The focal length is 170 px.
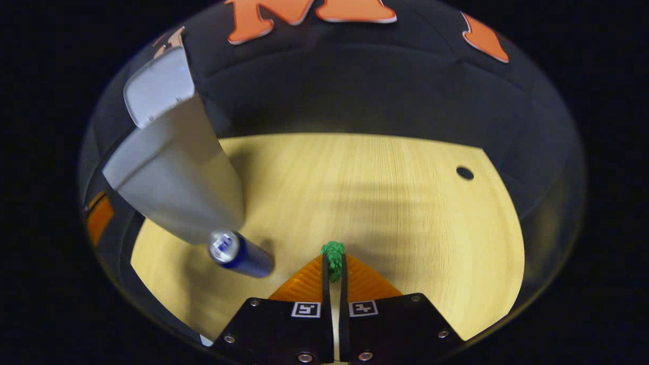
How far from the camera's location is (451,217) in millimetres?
273

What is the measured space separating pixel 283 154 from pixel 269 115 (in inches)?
6.13

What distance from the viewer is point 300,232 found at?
31.2 cm

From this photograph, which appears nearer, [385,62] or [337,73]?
[385,62]

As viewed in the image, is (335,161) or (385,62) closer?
(385,62)

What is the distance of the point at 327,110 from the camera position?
1.443ft

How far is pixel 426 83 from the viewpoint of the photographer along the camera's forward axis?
0.906 feet

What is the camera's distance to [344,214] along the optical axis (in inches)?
12.81

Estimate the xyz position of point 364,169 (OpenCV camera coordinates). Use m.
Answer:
(0.098, -0.037, 0.408)

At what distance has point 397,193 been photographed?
1.115 ft

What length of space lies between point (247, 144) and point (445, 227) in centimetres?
67.6

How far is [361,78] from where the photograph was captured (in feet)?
1.064

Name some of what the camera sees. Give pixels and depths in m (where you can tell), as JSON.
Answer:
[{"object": "wooden table", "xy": [391, 212], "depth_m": 0.309}, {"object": "green crumpled paper", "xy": [334, 253]}, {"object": "blue pop can", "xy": [239, 255]}, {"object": "bin", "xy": [173, 175]}]

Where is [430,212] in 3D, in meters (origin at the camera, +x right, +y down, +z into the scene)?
(0.211, 0.068, 0.291)

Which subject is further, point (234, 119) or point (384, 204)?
point (234, 119)

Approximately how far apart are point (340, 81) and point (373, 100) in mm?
99

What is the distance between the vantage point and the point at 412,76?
0.273 meters

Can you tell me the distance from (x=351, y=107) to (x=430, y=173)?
27.8 cm
